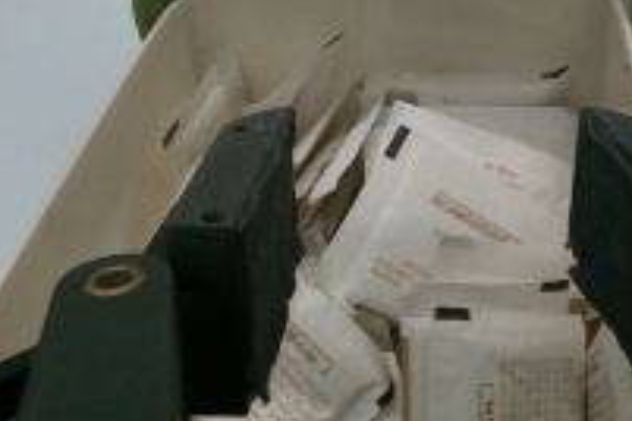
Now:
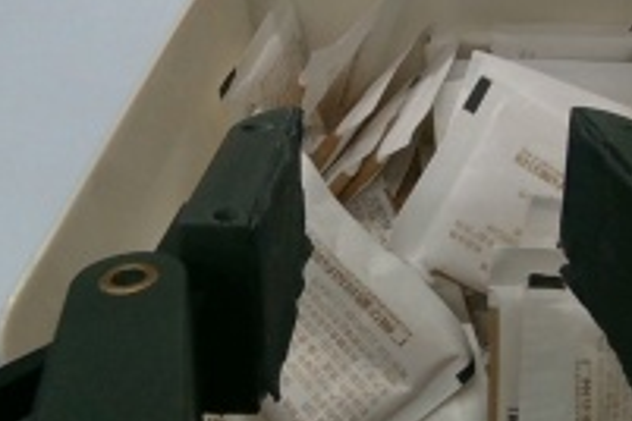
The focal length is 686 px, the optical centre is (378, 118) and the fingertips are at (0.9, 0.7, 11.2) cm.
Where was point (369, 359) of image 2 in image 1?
[295, 388]
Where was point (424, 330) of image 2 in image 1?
[346, 360]
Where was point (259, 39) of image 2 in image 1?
[202, 90]
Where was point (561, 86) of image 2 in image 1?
[475, 132]
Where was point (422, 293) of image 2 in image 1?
[345, 326]
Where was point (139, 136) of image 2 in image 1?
[86, 186]
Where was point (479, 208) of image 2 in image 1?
[397, 247]
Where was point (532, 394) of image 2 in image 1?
[440, 416]
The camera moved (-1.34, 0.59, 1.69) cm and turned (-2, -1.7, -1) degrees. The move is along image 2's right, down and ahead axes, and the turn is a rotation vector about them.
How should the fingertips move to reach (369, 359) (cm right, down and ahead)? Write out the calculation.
Match in image 1: (295, 388)
Lens distortion: small
With the camera's turn undone = (295, 388) rotated by (2, 1.7, 1) degrees = (312, 359)
Parallax in x = 312 - 369 = -57 px
Pixels from centre = 312 - 378 = -66 px
Depth = (focal length × move right - pixels from centre × move ahead) / parallax = (686 × (-1.34) - (-66) × 1.69) / (-57) = (-919.24 - (-111.54)) / (-57) = -807.7 / (-57) = 14.2 cm
Right of the camera = (x - centre x) × depth / focal length = (369 - 378) × 14.2 / 686 = -0.2 cm
Down from the camera = (y - centre y) × depth / focal length = (359 - 118) × 14.2 / 686 = 5.0 cm
From the fingertips = (right, down, depth) - fingertips = (-0.2, 5.0, 14.2) - (0.9, 0.7, 11.2) = (-1.1, 4.3, 3.0) cm
Would the fingertips close on that exact spot? no
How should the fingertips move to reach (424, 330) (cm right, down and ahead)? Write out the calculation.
Match in image 1: (346, 360)
Lens distortion: small
With the camera's turn undone = (346, 360) rotated by (2, 1.7, 1) degrees = (363, 333)
Parallax in x = 363 - 424 = -61 px
Pixels from centre = 363 - 378 = -15 px
Depth = (focal length × move right - pixels from centre × move ahead) / parallax = (686 × (-1.34) - (-15) × 1.69) / (-61) = (-919.24 - (-25.35)) / (-61) = -893.89 / (-61) = 14.7 cm
Right of the camera = (x - centre x) × depth / focal length = (424 - 378) × 14.7 / 686 = 1.0 cm
Down from the camera = (y - centre y) × depth / focal length = (330 - 118) × 14.7 / 686 = 4.5 cm
From the fingertips = (right, down, depth) - fingertips = (1.0, 4.5, 14.7) - (0.9, 0.7, 11.2) = (0.1, 3.8, 3.5) cm
Would the fingertips close on that exact spot? no
